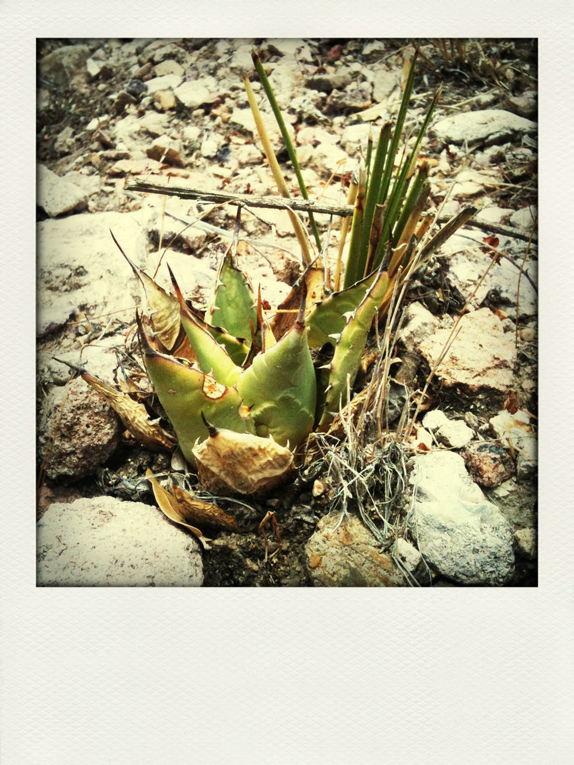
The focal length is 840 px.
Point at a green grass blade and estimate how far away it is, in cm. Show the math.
Location: (284, 138)
Endpoints: (254, 51), (321, 248)
Size in the image = √((321 - 254)² + (248 - 51)²) = 208 px
Actual size ≈ 15.5 cm
Depth = focal length · actual size / size in the image = 840 · 15.5 / 208 = 62.6 cm
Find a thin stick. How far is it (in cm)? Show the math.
Location: (297, 207)
Endpoints: (125, 185), (536, 240)
Size in the image = √((536 - 125)² + (240 - 185)²) = 415 px
Actual size ≈ 32.8 cm
Depth = focal length · actual size / size in the image = 840 · 32.8 / 415 = 66.4 cm
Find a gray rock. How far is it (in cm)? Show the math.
Location: (114, 547)
Endpoints: (37, 538), (200, 556)
Size in the image = √((200 - 37)² + (556 - 538)²) = 164 px
Actual size ≈ 12.3 cm
Depth = focal length · actual size / size in the image = 840 · 12.3 / 164 = 63.0 cm
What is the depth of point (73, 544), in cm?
63.4
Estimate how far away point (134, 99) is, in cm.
72.7
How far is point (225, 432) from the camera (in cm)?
57.8
